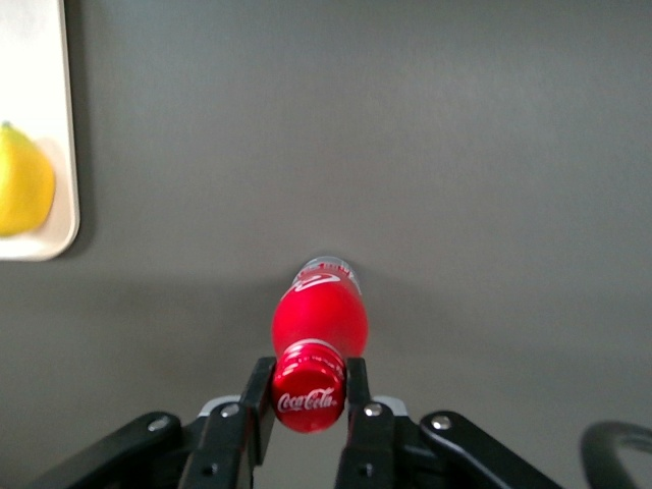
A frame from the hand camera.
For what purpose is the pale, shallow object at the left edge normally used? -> It is normally used for holding or carrying items such as food.
quick check: the spot at pixel column 42, row 420 or the coke bottle @ column 318, row 315 closer to cam? -> the coke bottle @ column 318, row 315
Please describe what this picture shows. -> A black gripper is positioned around the cap of a red Coca-Cola bottle on a grey surface, with a yellow fruit on a pale tray partly visible at the left.
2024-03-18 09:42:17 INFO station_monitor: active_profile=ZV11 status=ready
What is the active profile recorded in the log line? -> ZV11
Compute the norm of the vector from the coke bottle @ column 318, row 315 to the spot at pixel column 6, row 230. -> roughly 260 mm
From the camera, how far is the spot at pixel column 617, row 453? -> roughly 333 mm
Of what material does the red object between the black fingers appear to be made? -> Plastic
Which is nearer to the camera, would you say: the spot at pixel column 259, row 448 or the spot at pixel column 30, row 428? -> the spot at pixel column 259, row 448
